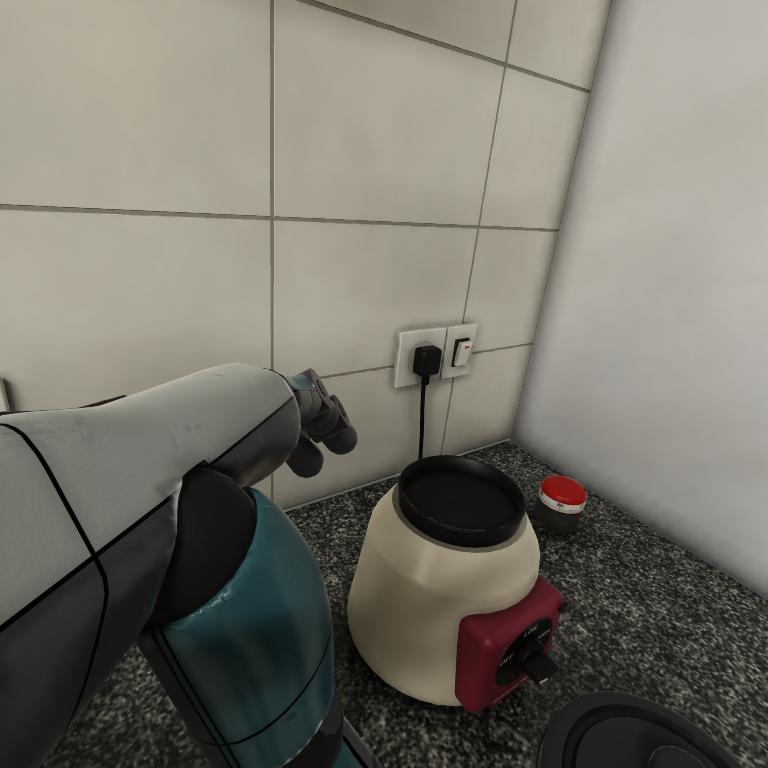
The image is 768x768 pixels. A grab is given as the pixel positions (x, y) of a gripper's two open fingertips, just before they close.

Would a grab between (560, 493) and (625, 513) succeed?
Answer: No

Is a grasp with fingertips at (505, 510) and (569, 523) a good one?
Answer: No

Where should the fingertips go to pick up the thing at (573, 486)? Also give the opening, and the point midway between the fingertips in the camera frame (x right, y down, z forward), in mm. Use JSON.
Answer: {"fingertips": [[530, 493], [590, 514]], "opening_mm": 82, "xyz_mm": [248, 170, 665]}

